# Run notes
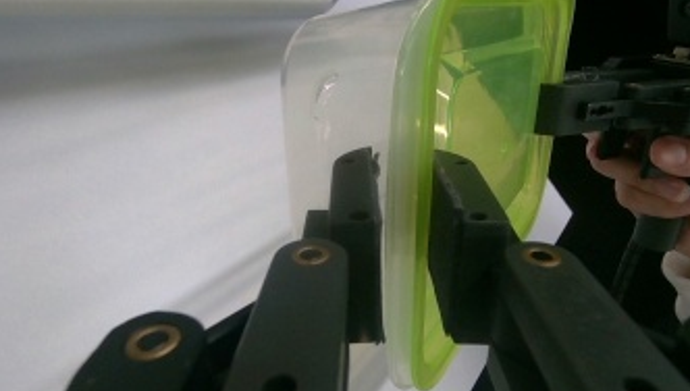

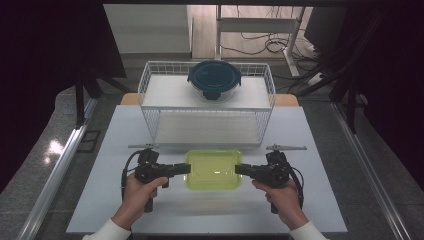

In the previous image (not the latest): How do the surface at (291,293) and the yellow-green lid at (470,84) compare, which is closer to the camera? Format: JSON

{"value": "surface at (291,293)"}

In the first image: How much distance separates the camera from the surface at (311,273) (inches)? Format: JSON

{"value_in": 2.8}

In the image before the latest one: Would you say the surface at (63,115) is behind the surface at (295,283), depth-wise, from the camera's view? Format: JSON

{"value": true}

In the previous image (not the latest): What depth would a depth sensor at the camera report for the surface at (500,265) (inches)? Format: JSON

{"value_in": 3.0}

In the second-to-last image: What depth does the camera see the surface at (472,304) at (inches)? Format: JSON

{"value_in": 3.3}

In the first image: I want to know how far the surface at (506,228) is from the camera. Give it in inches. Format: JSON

{"value_in": 3.1}

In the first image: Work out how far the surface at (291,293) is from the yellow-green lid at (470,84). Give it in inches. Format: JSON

{"value_in": 5.6}

